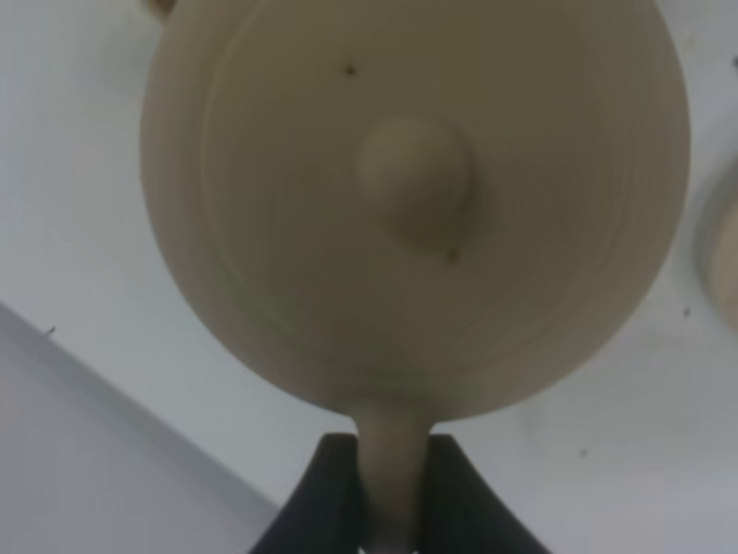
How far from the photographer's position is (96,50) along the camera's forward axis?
0.24m

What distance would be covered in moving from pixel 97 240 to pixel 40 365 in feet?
0.29

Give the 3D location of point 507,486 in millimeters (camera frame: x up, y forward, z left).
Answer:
(-99, 327, -65)

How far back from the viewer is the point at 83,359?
33.8cm

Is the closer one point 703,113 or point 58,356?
point 703,113

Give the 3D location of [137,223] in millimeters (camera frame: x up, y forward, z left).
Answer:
(20, 285, 93)

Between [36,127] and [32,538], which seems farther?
[32,538]

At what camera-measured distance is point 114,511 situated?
37.8 cm

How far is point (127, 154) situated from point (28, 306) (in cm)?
10.3

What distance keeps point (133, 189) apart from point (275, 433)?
0.444 ft

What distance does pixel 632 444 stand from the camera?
310mm

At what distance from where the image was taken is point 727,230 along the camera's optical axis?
0.766 ft

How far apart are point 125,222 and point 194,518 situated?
0.18 meters

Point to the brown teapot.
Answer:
(415,196)

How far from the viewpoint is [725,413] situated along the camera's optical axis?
0.981 feet

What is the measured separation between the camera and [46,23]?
0.24 meters

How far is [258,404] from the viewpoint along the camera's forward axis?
1.079ft
